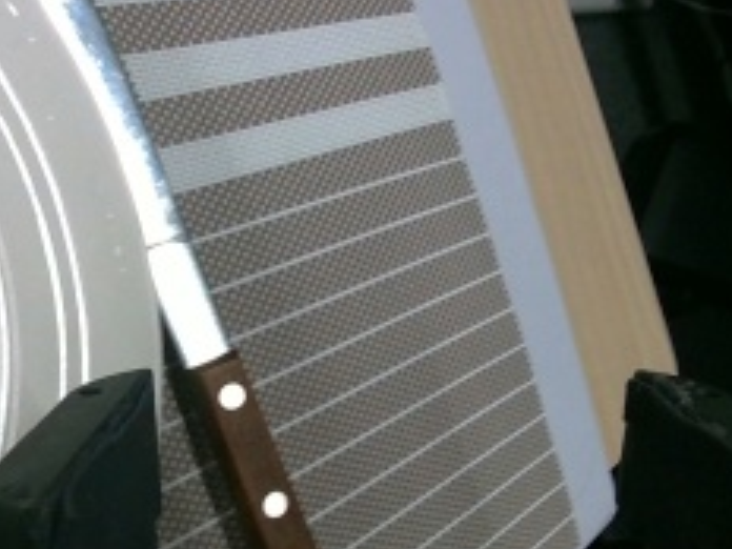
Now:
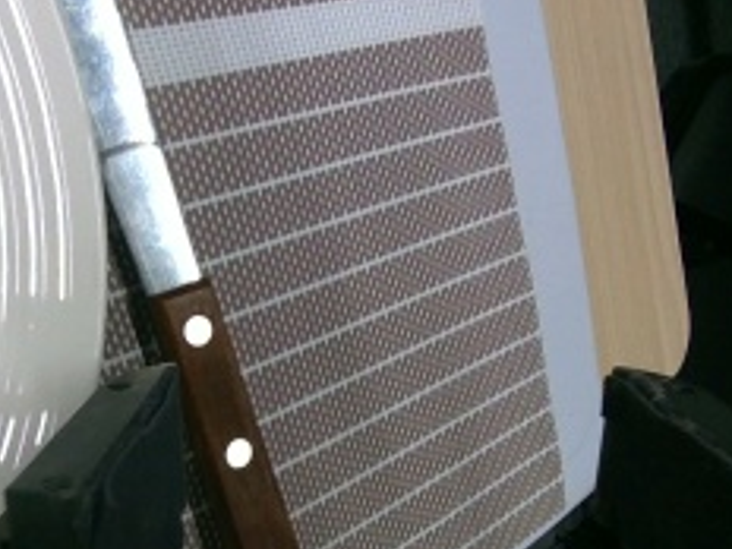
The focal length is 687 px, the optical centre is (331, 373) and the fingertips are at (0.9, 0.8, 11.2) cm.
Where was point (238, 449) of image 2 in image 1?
[273, 501]
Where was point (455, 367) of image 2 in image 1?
[461, 417]
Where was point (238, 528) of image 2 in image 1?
out of view
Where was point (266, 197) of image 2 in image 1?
[280, 277]
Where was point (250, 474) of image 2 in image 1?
[286, 524]
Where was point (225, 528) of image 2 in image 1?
out of view
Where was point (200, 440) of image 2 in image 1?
[240, 494]
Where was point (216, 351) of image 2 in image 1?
[247, 414]
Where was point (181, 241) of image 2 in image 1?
[210, 320]
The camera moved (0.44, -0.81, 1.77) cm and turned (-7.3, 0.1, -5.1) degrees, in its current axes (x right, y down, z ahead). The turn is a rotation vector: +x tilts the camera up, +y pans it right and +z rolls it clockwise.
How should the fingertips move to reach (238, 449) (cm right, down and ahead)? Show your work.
Match in image 1: (273, 501)
Lens distortion: small
With the camera's turn undone = (273, 501) rotated by (7.3, -0.1, 5.1) degrees = (266, 407)
Parallax in y = 407 − 449 = -42 px
Pixels from centre = 407 − 373 = 34 px
Depth = (focal length × move down − pixels from centre × move ahead) / parallax = (687 × (-0.81) − 34 × 1.77) / (-42) = (-556.47 − 60.18) / (-42) = -616.65 / (-42) = 14.7 cm
Right of the camera = (x − centre x) × depth / focal length = (238 − 331) × 14.7 / 687 = -2.0 cm
Down from the camera = (y − centre y) × depth / focal length = (449 − 373) × 14.7 / 687 = 1.6 cm
Offset = (right, down, depth) − fingertips = (-2.0, 1.6, 14.7) − (0.9, 0.8, 11.2) = (-2.9, 0.8, 3.5) cm
Between the fingers? no
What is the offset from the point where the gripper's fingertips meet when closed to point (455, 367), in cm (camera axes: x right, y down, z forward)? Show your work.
Match in image 1: (461, 417)
Lens distortion: small
With the camera's turn undone = (461, 417) rotated by (7.3, -0.1, 5.1) degrees = (459, 341)
Parallax in y = 341 − 367 = -26 px
Pixels from centre = 341 − 373 = -32 px
Depth = (focal length × move down − pixels from centre × move ahead) / parallax = (687 × (-0.81) − (-32) × 1.77) / (-26) = (-556.47 − (-56.64)) / (-26) = -499.83 / (-26) = 19.2 cm
Right of the camera = (x − centre x) × depth / focal length = (455 − 331) × 19.2 / 687 = 3.5 cm
Down from the camera = (y − centre y) × depth / focal length = (367 − 373) × 19.2 / 687 = -0.2 cm
Offset = (right, down, depth) − fingertips = (3.5, -0.2, 19.2) − (0.9, 0.8, 11.2) = (2.6, -1.0, 8.0) cm
Between the fingers? no
